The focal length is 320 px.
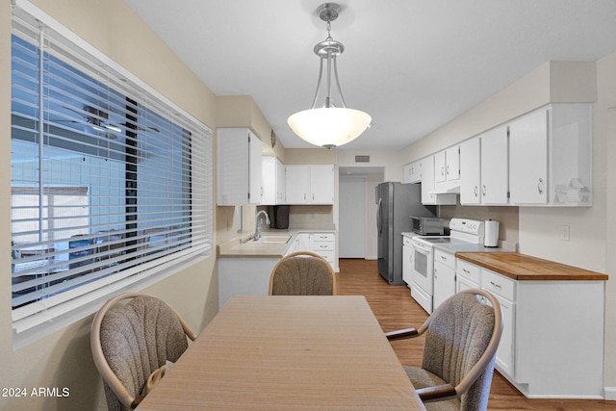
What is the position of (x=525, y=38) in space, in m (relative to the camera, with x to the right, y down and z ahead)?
(1.33, -1.02, 1.96)

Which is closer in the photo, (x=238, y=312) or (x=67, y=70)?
(x=67, y=70)

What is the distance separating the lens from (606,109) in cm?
222

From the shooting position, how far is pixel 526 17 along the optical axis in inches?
68.3

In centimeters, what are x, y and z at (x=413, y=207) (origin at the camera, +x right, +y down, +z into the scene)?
(171, 3, 520)

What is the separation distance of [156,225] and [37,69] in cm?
118

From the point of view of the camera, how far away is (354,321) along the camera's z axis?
1571 mm

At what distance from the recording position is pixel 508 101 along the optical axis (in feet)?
9.04

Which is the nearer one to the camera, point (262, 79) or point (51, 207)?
point (51, 207)

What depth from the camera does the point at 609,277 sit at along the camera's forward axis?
2.16 metres

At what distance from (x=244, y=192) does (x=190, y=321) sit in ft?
3.98

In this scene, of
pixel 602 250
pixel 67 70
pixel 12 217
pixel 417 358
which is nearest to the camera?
pixel 12 217

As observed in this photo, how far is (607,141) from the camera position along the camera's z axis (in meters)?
2.21

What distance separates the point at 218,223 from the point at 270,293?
108 cm

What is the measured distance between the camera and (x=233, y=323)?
153 centimetres

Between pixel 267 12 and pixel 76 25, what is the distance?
867 millimetres

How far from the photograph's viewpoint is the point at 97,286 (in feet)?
4.79

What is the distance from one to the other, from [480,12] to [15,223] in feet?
7.51

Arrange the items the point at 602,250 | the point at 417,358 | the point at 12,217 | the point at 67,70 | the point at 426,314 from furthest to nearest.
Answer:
the point at 426,314 → the point at 417,358 → the point at 602,250 → the point at 67,70 → the point at 12,217

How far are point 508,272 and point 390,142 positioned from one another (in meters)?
3.47

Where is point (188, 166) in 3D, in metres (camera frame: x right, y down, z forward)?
(-1.01, -0.33, 2.70)

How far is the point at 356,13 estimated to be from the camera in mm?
1693

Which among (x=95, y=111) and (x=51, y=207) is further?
(x=95, y=111)
